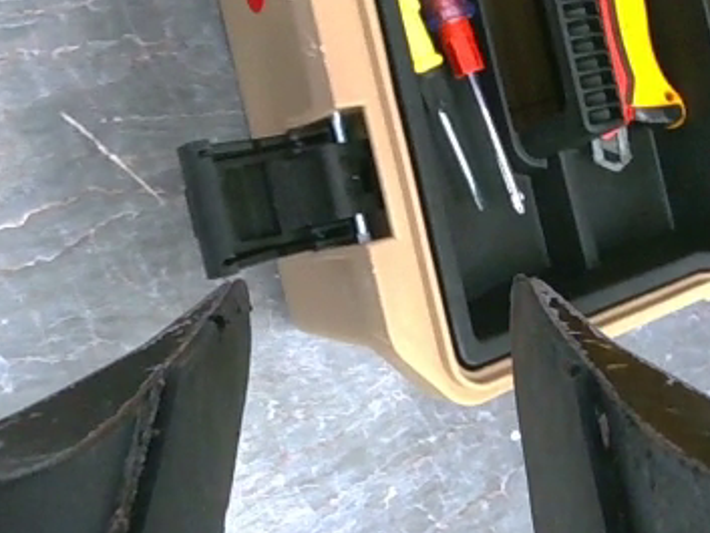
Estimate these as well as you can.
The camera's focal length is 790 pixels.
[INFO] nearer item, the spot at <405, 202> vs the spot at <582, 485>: spot at <582, 485>
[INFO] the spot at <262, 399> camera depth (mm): 449
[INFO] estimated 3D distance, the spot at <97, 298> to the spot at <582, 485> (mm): 350
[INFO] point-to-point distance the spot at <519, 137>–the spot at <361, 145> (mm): 99
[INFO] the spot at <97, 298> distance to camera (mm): 409
